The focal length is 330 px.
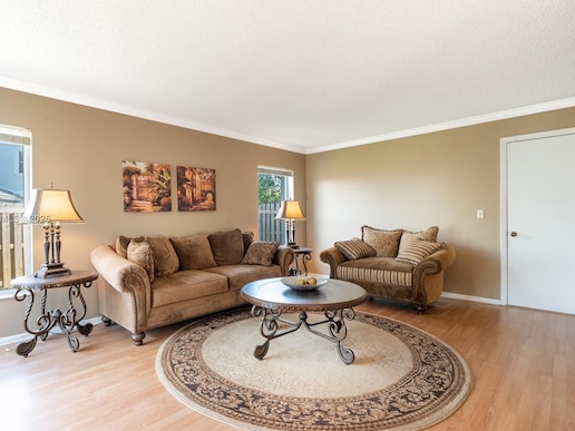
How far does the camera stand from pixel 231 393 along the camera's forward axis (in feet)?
6.70

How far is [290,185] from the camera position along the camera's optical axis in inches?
232

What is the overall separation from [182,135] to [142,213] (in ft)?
3.78

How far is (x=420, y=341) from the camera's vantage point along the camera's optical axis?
2.95 meters

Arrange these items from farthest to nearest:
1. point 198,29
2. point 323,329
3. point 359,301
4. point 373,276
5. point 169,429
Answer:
1. point 373,276
2. point 323,329
3. point 359,301
4. point 198,29
5. point 169,429

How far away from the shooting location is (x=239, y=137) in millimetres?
4884

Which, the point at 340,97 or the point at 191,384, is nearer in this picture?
the point at 191,384

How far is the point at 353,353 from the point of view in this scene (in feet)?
8.53

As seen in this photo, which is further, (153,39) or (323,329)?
(323,329)

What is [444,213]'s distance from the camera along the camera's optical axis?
4614 mm

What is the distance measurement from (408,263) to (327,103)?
2089mm

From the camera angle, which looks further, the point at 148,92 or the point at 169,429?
the point at 148,92

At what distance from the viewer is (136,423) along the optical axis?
5.66 ft

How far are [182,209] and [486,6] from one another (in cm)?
349

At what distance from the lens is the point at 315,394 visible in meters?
2.04

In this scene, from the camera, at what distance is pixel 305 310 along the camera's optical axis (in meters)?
2.39

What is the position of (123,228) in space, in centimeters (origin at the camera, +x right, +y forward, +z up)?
(-186, 357, -15)

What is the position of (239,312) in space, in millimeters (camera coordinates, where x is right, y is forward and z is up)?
(-561, 3695, -1107)

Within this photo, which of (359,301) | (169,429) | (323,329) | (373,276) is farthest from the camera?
(373,276)

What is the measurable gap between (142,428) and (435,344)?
7.72 feet

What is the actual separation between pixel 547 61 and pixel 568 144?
4.83 feet

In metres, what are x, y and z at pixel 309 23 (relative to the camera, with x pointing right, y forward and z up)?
(0.13, 2.12, 1.22)

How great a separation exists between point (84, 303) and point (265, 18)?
2888 millimetres
